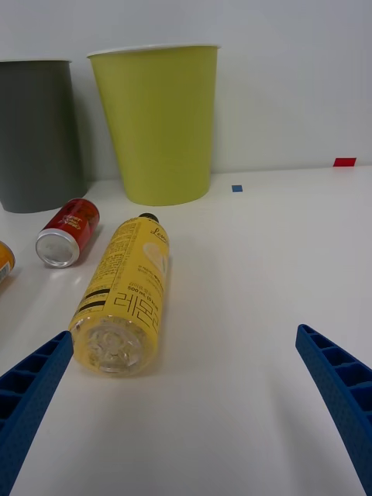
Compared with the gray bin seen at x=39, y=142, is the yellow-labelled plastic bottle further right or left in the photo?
Right.
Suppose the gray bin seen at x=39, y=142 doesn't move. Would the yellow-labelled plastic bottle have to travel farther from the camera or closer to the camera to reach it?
Farther.
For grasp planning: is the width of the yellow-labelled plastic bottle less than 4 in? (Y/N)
Y.
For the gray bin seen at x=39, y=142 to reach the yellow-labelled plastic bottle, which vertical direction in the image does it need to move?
Down.
